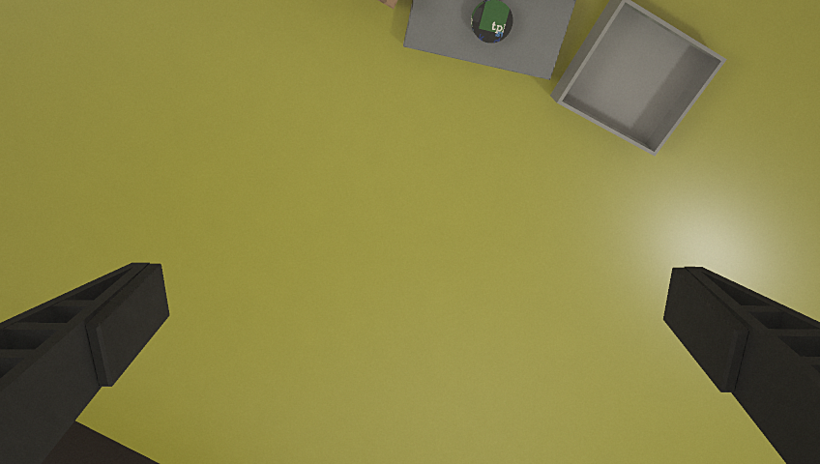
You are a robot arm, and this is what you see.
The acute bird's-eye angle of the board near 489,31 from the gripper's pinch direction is 12°.
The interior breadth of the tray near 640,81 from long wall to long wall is 0.056 meters.
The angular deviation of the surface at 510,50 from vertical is 90°.
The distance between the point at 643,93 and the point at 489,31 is 0.098 meters.
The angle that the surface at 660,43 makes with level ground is 0°.
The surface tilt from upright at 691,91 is 1°.
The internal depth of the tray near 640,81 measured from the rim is 0.014 meters.
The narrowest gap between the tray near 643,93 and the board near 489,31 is 0.007 meters.
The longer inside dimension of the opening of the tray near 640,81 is 0.063 meters.
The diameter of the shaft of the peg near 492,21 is 0.021 meters.
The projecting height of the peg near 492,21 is 0.006 meters.
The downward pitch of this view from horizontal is 63°.
